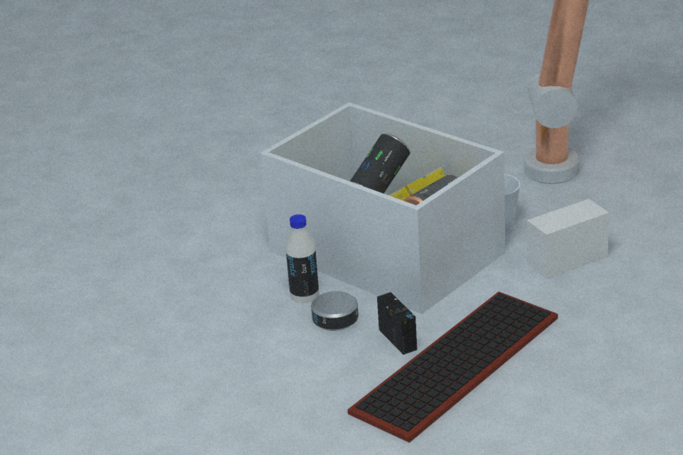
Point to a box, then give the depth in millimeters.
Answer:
(568, 238), 2853 millimeters

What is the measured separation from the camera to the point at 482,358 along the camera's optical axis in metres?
2.641

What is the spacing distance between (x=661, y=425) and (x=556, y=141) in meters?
0.843

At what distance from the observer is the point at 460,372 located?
2.609 metres

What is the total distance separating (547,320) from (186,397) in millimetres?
654

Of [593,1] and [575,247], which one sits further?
[593,1]

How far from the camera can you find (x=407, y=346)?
2.686 metres

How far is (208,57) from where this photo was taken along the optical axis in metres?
3.845

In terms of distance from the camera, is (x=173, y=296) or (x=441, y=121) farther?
(x=441, y=121)

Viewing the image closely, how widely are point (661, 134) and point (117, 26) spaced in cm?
150.8

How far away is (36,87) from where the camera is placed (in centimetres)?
375.3

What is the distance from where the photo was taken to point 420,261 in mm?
2740

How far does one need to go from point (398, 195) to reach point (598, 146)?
65.8cm

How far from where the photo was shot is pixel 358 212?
2.793 m

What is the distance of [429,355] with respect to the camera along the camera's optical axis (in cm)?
265.5

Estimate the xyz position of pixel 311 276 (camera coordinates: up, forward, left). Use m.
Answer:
(-0.090, 2.829, 0.056)

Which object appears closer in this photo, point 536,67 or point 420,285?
point 420,285

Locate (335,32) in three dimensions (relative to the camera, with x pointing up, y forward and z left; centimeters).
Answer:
(50.0, 392.9, 1.5)
